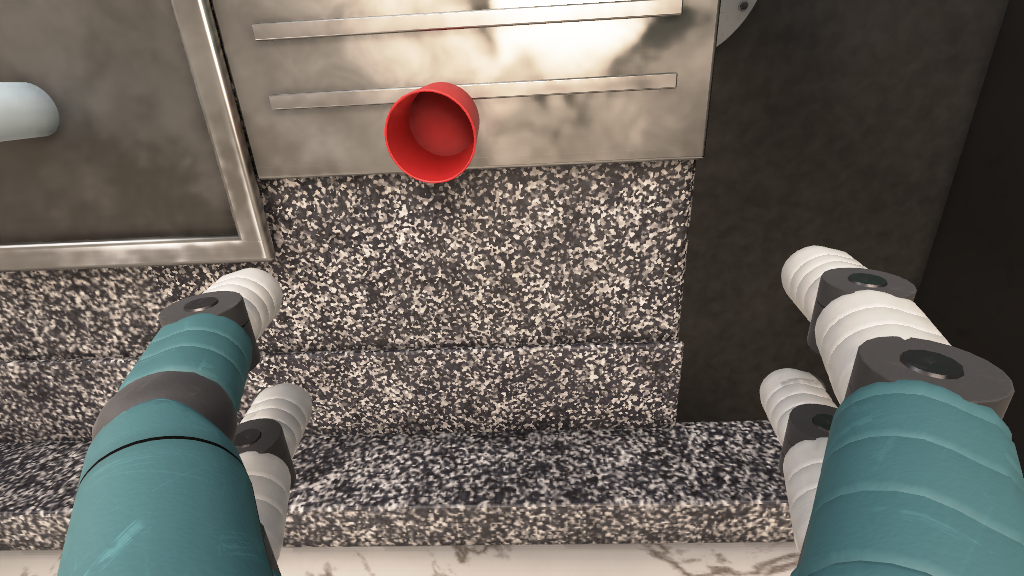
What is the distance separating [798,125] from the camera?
138.1 cm

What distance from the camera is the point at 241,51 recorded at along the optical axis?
0.508 metres

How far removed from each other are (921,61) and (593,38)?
1364 millimetres

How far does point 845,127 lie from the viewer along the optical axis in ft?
4.527

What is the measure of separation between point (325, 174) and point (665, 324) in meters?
0.469

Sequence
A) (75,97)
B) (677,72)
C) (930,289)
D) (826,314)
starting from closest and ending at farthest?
(826,314) < (677,72) < (75,97) < (930,289)

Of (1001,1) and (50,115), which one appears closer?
(50,115)

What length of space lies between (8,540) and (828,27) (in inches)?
76.38

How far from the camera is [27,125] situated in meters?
0.514

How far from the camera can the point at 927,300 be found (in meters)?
1.535

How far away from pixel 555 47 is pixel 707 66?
16.1 cm

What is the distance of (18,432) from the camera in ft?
2.398

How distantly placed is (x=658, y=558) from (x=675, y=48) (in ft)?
1.917

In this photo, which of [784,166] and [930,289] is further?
[930,289]

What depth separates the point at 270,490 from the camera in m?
0.107

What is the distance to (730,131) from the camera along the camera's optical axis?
54.83 inches

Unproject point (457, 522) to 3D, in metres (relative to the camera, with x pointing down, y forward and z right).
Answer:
(0.291, 0.593, -0.068)

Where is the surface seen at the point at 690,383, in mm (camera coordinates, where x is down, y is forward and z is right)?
(347, 1741, 650)

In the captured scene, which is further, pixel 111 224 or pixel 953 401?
pixel 111 224

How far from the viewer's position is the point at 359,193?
1.916ft

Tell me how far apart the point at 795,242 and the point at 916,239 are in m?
0.372

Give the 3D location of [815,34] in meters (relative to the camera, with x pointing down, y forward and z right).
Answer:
(-0.683, 1.289, 0.817)

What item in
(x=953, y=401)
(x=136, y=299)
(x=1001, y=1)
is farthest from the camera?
(x=1001, y=1)
